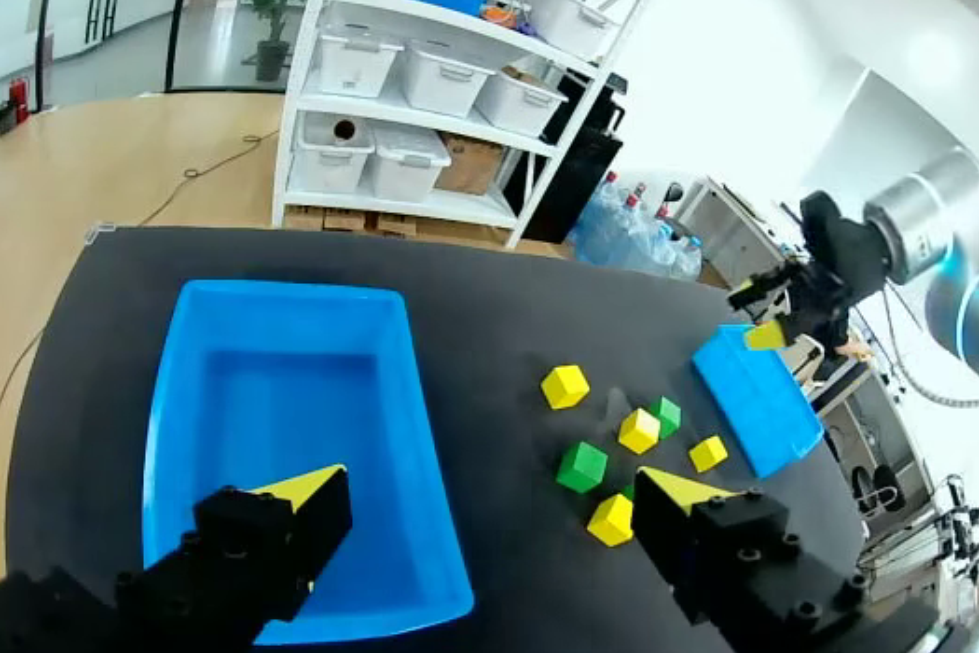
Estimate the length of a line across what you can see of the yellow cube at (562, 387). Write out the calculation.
Real span ≈ 4.4 cm
Edges: (545, 396), (585, 376)
Span in the image = √((585 - 545)² + (396 - 376)²) = 45 px
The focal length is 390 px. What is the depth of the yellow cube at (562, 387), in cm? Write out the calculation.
Depth = focal length × real span / span in the image = 390 × 4.4 / 45 = 38.1 cm
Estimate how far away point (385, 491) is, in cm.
25.7
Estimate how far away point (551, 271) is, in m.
0.54
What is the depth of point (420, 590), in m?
0.21
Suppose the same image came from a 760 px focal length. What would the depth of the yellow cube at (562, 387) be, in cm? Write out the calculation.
Depth = focal length × real span / span in the image = 760 × 4.4 / 45 = 74.3 cm
